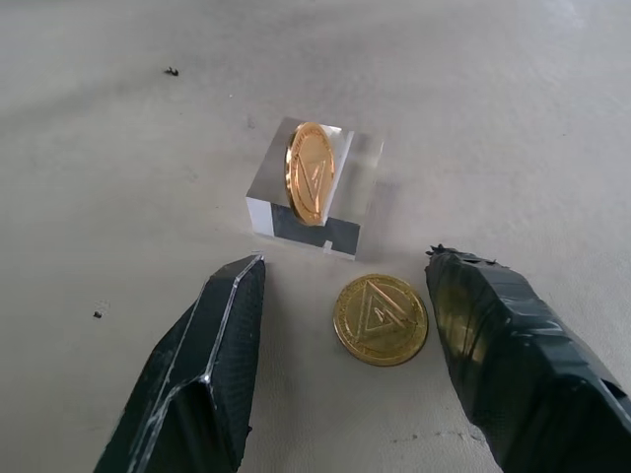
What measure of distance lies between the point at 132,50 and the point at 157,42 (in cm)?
1.0

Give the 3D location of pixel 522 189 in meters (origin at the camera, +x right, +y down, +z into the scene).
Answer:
(0.064, -0.014, 0.118)

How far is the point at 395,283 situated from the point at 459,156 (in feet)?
0.171

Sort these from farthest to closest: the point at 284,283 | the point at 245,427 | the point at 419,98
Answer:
the point at 419,98, the point at 284,283, the point at 245,427

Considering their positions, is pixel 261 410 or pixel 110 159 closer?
pixel 261 410

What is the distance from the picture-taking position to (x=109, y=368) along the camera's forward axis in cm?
9.3

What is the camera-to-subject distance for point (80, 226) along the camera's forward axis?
0.114 metres

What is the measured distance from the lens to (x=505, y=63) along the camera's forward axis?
0.484 feet

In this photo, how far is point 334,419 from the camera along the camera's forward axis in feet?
0.281

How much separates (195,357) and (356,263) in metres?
0.055

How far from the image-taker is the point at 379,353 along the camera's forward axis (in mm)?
91

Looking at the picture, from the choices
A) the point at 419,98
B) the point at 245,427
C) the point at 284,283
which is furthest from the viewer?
the point at 419,98

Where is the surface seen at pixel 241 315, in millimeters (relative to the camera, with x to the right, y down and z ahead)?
(-14, 16, 81)

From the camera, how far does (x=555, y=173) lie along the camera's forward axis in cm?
12.1

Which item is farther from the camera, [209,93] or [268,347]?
[209,93]

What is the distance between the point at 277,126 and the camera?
133mm

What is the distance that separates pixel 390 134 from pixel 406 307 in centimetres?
6.2

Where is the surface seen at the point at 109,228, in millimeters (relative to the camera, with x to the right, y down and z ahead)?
(-58, -3, 113)

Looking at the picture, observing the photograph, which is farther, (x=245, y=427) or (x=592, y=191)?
(x=592, y=191)

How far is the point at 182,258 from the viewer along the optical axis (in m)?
0.108

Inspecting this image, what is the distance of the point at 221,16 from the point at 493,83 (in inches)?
4.47

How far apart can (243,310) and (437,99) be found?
0.341ft

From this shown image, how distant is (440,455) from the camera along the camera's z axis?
3.20 inches
